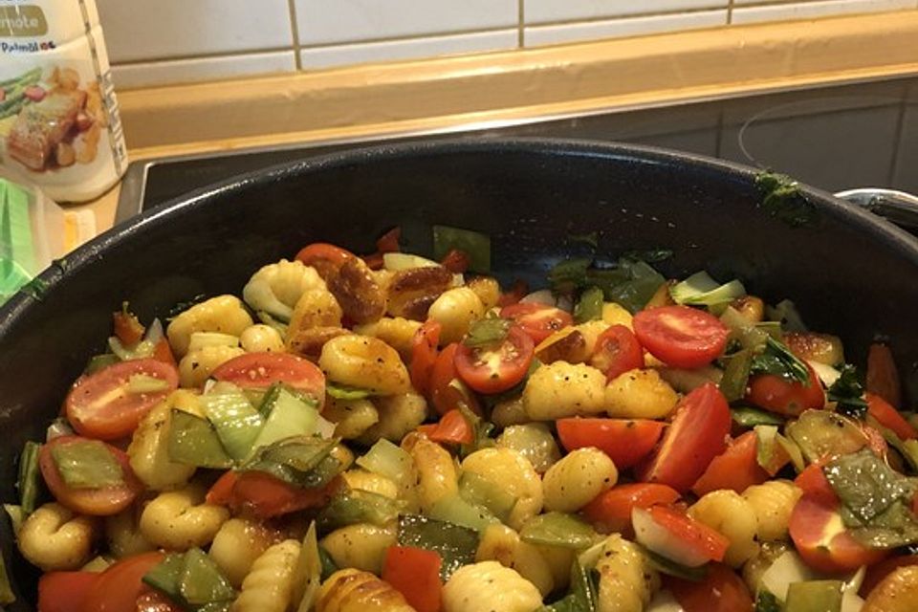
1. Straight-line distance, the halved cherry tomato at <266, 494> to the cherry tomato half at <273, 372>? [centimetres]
4.9 centimetres
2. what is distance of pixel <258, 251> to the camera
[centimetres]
54.5 centimetres
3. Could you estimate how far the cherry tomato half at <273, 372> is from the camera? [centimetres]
48.8 centimetres
